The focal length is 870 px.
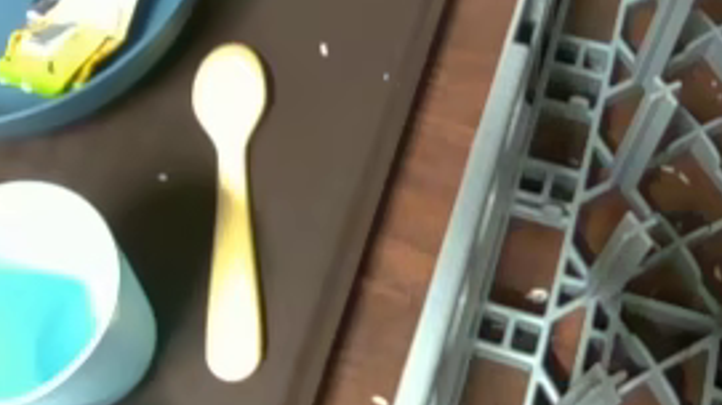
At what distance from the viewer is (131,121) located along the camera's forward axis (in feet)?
1.348

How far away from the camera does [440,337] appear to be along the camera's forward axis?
266 mm

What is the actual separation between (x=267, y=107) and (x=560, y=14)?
144 mm

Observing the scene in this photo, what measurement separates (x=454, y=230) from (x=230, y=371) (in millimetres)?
132

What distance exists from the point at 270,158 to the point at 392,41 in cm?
8.4

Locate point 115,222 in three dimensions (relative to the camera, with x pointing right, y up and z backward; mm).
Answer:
(-109, -8, -392)

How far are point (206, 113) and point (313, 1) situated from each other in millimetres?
80

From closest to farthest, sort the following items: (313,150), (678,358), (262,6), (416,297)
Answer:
(678,358) → (416,297) → (313,150) → (262,6)

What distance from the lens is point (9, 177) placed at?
0.405 m

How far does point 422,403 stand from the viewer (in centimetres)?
26.0

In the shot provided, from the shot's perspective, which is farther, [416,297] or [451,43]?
[451,43]

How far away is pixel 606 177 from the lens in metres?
0.375

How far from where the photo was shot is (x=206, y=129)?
0.405 meters

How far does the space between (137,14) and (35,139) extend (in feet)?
0.253

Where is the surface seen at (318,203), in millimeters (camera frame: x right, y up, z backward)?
(-19, 0, -388)

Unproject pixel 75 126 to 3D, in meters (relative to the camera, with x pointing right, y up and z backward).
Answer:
(-0.134, 0.036, -0.412)

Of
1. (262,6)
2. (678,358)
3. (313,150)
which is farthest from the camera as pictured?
(262,6)

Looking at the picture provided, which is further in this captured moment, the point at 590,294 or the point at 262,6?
the point at 262,6

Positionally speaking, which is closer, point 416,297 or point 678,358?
point 678,358

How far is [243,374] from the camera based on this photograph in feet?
1.181

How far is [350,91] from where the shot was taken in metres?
0.408

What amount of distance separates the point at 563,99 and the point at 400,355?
0.137m

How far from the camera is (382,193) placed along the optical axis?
386 mm
